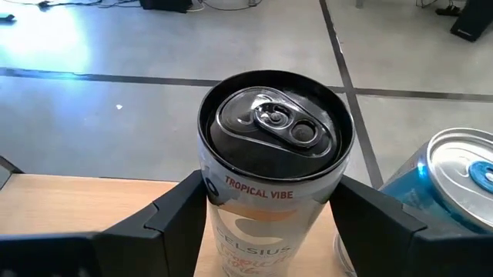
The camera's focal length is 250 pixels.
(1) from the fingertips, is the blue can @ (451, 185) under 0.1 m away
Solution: Yes
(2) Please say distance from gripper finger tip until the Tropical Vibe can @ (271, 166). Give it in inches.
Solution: 1.3 in
